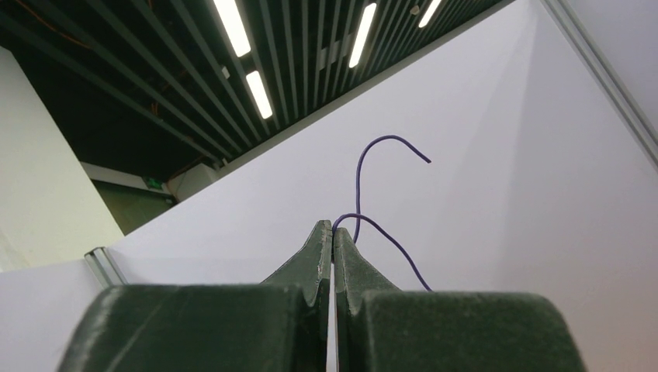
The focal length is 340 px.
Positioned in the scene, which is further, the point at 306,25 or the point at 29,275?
the point at 306,25

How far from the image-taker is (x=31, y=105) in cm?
122.4

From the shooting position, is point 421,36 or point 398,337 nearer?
point 398,337

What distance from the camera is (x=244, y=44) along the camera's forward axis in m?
2.217

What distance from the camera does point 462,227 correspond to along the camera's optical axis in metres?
0.759

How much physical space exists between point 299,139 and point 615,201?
77.1 centimetres

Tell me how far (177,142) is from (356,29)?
6.317 feet

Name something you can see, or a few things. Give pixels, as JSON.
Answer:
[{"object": "purple cable", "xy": [358, 186]}]

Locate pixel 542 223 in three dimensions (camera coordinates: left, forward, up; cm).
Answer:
(-48.7, 77.8, -8.0)

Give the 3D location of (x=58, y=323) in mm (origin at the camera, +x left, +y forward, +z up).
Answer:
(431, 517, -210)

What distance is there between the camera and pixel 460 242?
75.7cm

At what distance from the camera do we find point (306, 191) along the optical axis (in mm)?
733

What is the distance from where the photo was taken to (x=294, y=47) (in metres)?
2.701

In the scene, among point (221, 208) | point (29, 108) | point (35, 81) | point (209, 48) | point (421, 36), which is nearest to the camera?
point (221, 208)

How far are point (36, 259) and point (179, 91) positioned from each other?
169.9cm

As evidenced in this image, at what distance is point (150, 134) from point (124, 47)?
1064mm

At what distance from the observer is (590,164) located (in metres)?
0.797

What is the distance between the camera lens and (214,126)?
3.066 m
